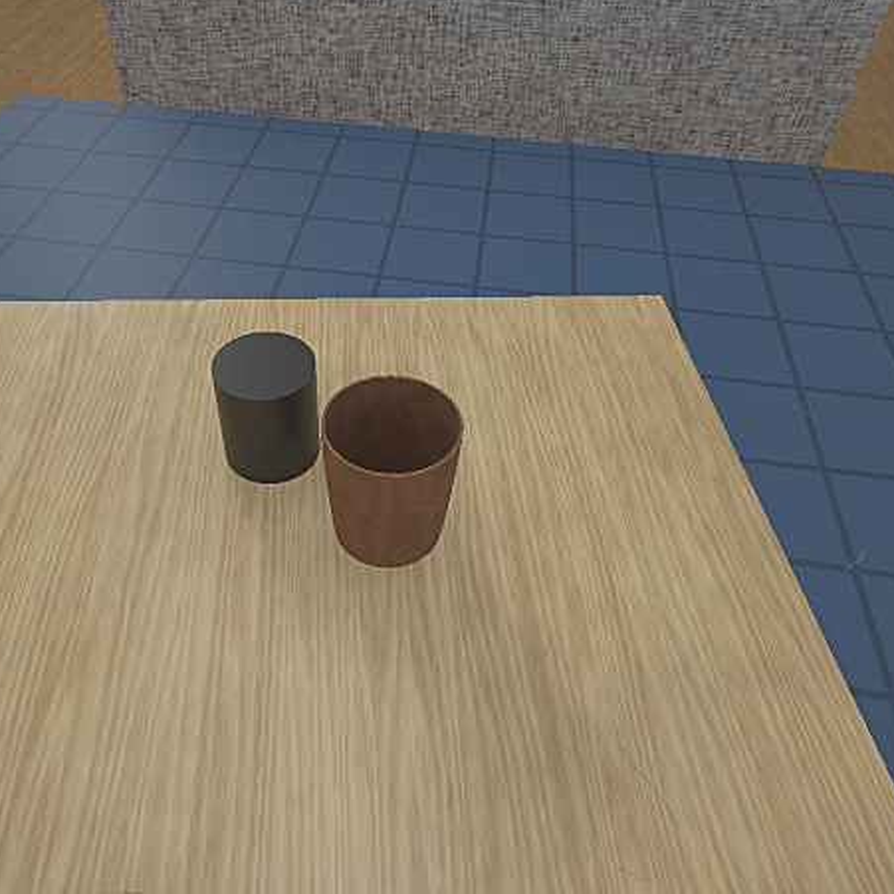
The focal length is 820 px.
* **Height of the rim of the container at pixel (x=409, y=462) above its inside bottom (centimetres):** 5 centimetres
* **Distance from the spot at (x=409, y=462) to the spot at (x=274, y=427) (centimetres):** 6 centimetres
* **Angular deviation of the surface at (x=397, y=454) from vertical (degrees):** 5°
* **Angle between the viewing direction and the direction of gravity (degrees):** 43°
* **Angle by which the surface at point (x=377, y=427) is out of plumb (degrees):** 3°
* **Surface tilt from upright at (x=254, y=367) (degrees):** 90°
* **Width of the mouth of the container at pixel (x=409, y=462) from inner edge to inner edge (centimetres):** 5 centimetres
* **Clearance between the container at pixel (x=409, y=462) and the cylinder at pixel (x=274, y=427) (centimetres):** 2 centimetres
